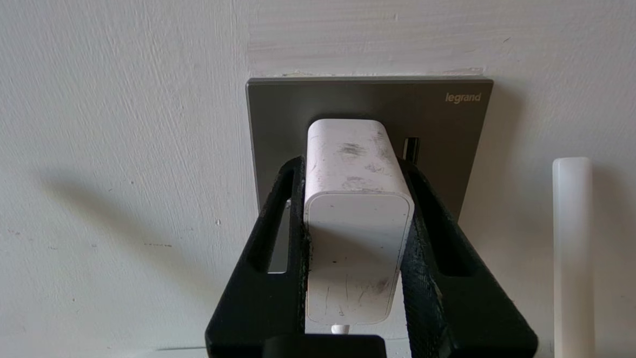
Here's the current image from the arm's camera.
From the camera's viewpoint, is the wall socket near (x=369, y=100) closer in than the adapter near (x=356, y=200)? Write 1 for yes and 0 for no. 0
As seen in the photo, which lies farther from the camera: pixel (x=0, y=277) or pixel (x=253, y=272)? pixel (x=0, y=277)
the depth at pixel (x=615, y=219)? 17.0 centimeters
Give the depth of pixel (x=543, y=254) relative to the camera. 18.0 centimeters
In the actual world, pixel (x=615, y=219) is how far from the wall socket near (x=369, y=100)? 14.1 centimeters
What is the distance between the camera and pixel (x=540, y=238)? 17.5 centimeters
